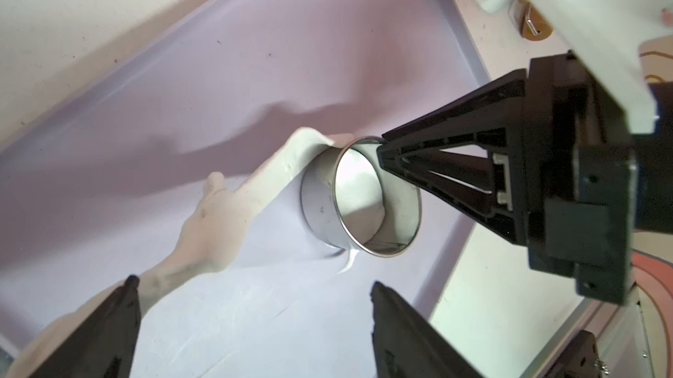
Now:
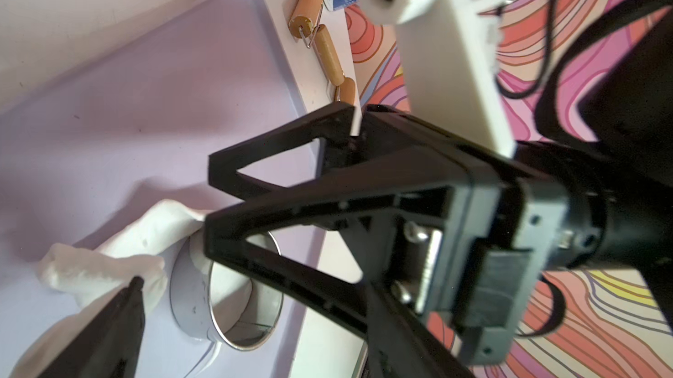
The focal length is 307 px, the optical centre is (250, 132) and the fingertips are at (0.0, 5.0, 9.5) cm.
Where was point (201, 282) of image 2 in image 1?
[327, 195]
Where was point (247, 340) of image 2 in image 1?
[382, 250]
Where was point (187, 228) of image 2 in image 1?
[315, 151]
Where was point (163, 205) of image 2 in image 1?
[300, 133]
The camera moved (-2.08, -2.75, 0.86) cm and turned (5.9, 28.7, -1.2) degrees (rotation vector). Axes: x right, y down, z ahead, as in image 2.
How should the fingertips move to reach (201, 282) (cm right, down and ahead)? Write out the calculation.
In image 1: (327, 195)
Lens distortion: small, but non-square pixels can throw off triangulation
Estimated depth ≈ 17.1 cm
Right of the camera ≈ -2.8 cm
Down from the camera ≈ 7.9 cm
From the fingertips = (right, down, depth) − fingertips = (-2.8, 7.9, 17.1) − (0.0, 5.0, 9.5) = (-2.8, 2.9, 7.6) cm
Would the fingertips close on that exact spot? no
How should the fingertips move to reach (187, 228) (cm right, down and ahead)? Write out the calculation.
In image 1: (315, 151)
Lens distortion: small, but non-square pixels can throw off triangulation
Estimated depth ≈ 18.5 cm
Right of the camera ≈ -3.8 cm
Down from the camera ≈ 5.4 cm
From the fingertips = (right, down, depth) − fingertips = (-3.8, 5.4, 18.5) − (0.0, 5.0, 9.5) = (-3.8, 0.4, 9.0) cm
Would the fingertips close on that exact spot? no
